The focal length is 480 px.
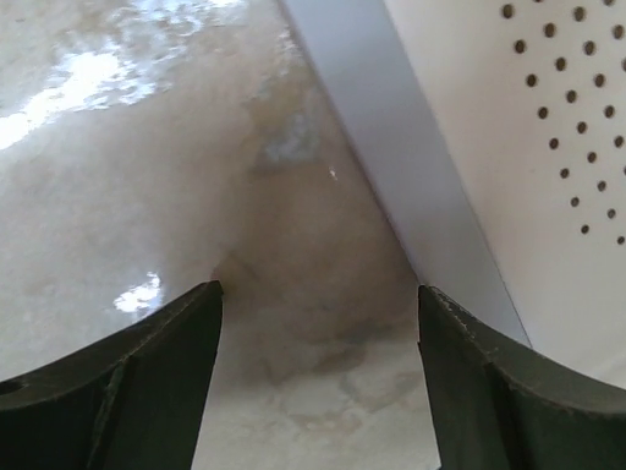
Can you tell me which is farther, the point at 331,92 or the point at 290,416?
the point at 290,416

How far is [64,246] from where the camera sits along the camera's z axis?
0.477ft

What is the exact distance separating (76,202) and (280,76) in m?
0.069

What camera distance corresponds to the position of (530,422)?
6.3cm

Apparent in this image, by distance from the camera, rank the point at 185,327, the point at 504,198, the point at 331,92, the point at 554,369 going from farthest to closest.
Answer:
the point at 504,198
the point at 331,92
the point at 185,327
the point at 554,369

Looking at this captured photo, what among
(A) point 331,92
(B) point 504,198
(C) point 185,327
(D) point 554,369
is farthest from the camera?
(B) point 504,198

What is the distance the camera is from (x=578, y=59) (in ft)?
0.468

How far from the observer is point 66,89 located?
131mm

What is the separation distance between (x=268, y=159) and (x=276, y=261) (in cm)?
3.3

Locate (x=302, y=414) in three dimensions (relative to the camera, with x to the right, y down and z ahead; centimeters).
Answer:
(-0.4, 6.4, 17.4)

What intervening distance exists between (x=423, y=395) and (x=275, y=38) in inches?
5.26

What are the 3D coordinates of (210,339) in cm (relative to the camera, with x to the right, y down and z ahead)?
(-2.9, 3.0, 13.9)

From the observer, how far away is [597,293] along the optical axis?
172mm

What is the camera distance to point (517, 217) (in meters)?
0.160

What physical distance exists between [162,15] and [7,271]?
87 mm

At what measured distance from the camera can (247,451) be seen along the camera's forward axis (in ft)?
0.581

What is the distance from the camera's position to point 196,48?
13.0 cm

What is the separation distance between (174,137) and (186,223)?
0.026 metres

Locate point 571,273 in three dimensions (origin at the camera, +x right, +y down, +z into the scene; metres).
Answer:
(0.095, 0.014, 0.169)

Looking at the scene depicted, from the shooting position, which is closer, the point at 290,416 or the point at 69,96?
the point at 69,96

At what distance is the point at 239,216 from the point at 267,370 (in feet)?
0.183

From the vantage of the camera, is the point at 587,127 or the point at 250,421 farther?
the point at 250,421

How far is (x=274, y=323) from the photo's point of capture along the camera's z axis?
161 mm
